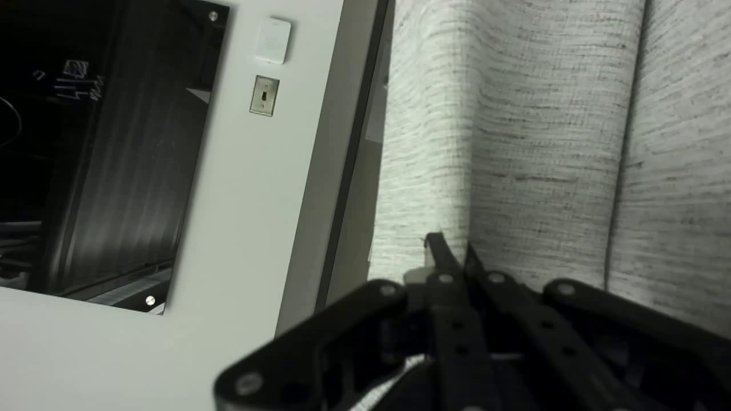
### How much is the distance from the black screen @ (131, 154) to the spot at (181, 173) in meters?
about 0.15 meters

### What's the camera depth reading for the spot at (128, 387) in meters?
about 1.26 meters

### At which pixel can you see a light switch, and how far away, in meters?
(264, 95), 1.28 meters

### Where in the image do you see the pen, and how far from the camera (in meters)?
can't see any pen

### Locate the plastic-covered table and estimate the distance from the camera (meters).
no plastic-covered table in this image

